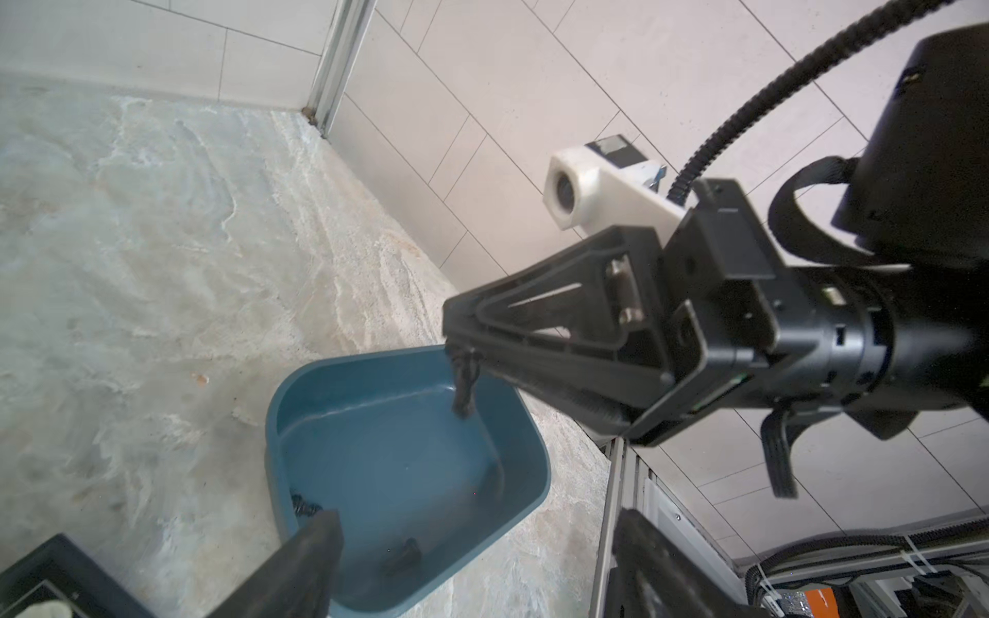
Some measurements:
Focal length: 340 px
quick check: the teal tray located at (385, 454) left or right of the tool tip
Hmm, left.
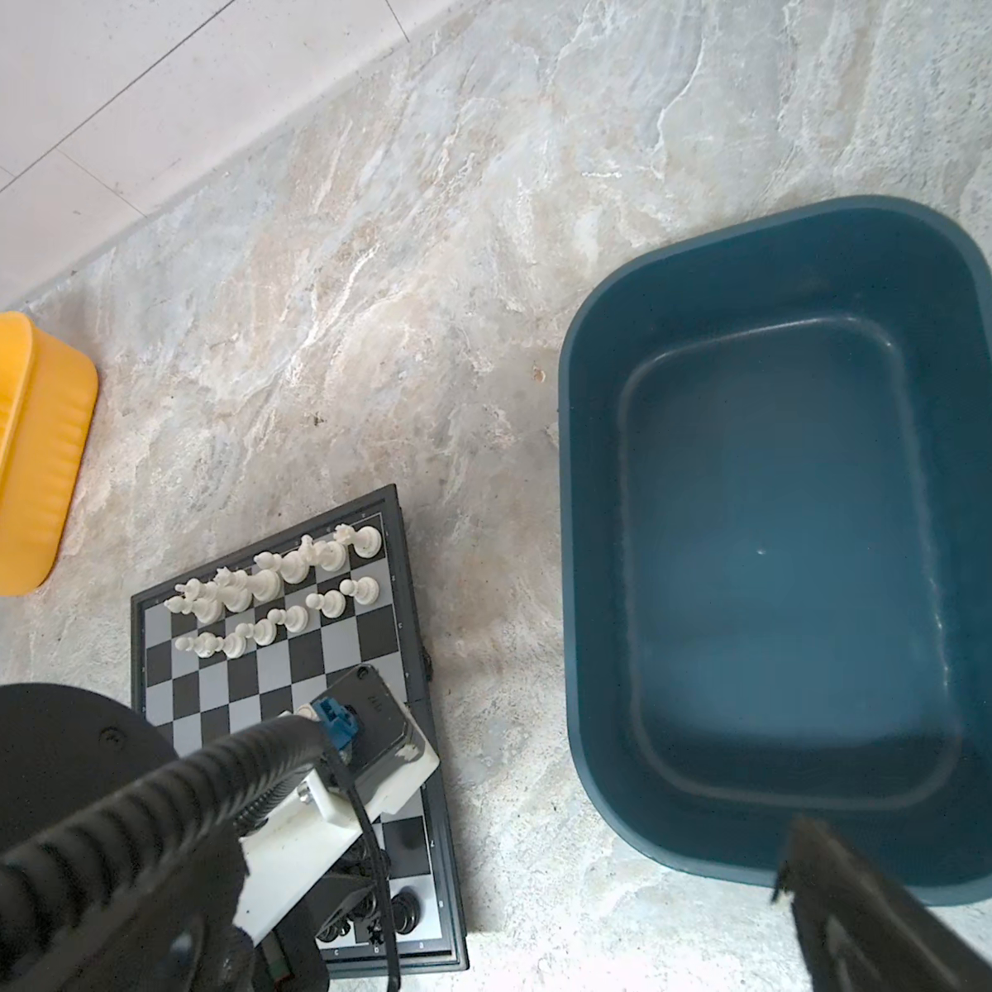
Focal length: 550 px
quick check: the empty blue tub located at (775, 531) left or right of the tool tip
Hmm, right.
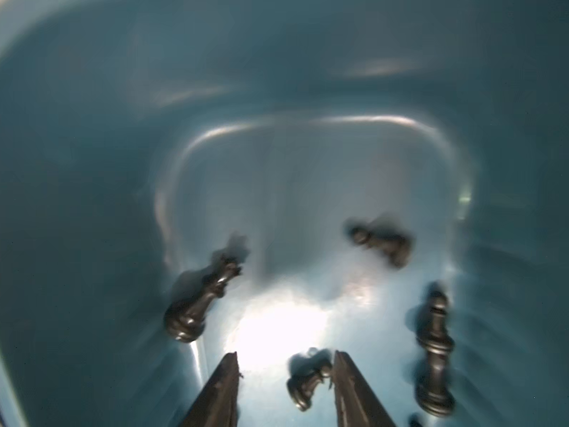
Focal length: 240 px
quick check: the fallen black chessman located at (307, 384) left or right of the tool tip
Hmm, right.
